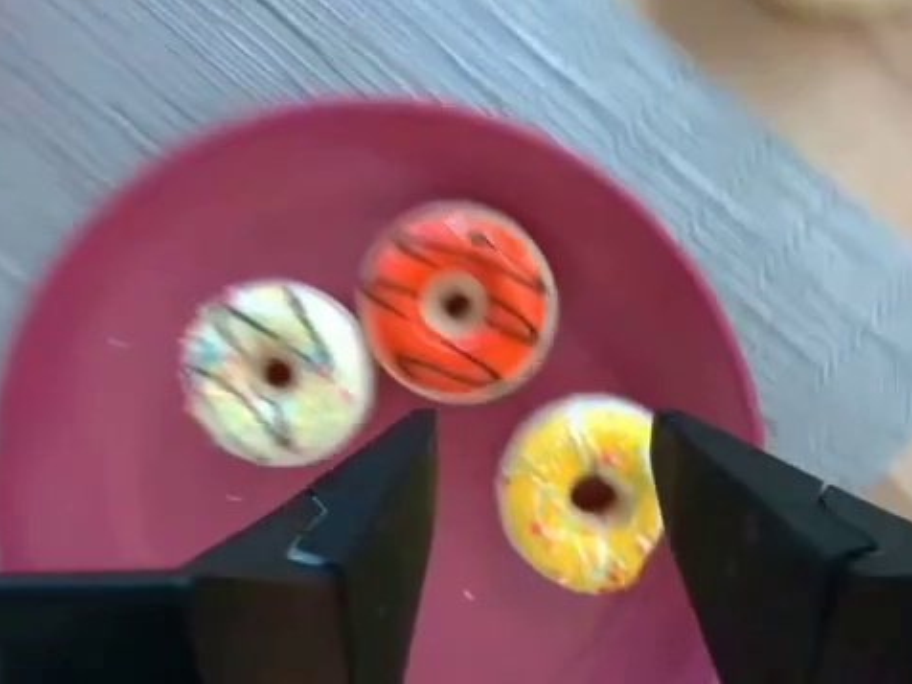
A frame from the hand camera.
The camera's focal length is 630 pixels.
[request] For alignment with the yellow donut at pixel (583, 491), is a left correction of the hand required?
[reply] No
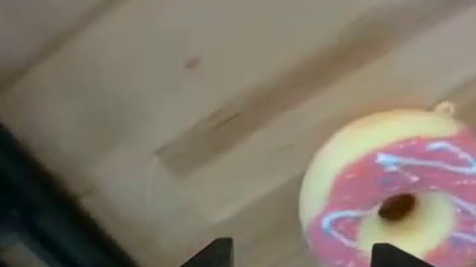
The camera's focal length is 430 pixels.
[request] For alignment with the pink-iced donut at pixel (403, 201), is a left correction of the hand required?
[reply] No
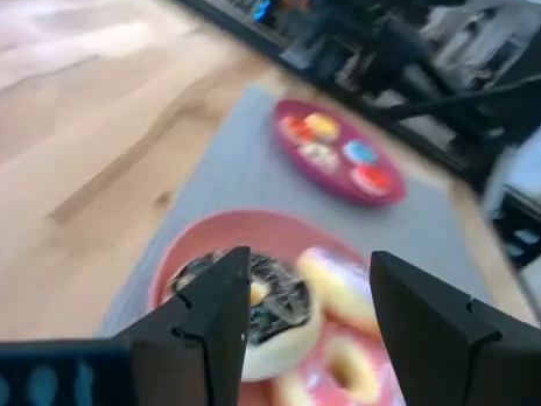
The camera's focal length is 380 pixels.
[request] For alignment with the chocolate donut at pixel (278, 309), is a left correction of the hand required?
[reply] Yes
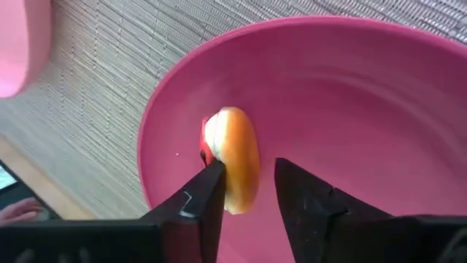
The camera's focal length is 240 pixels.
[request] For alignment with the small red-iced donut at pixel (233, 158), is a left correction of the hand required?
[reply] Yes
